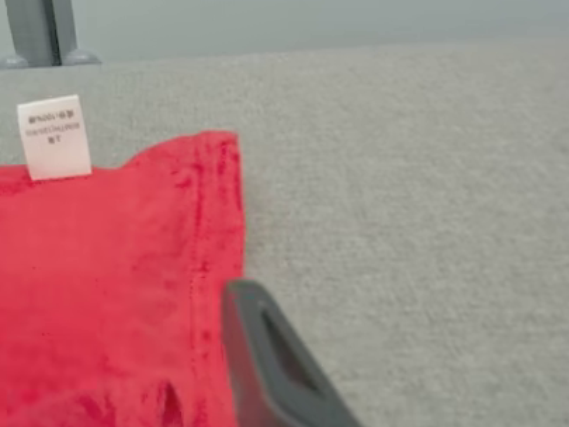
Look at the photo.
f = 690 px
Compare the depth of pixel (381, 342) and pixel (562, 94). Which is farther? Pixel (562, 94)
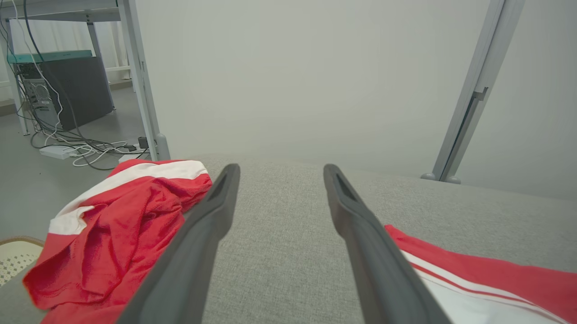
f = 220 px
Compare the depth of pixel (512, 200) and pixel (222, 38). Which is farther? Pixel (222, 38)
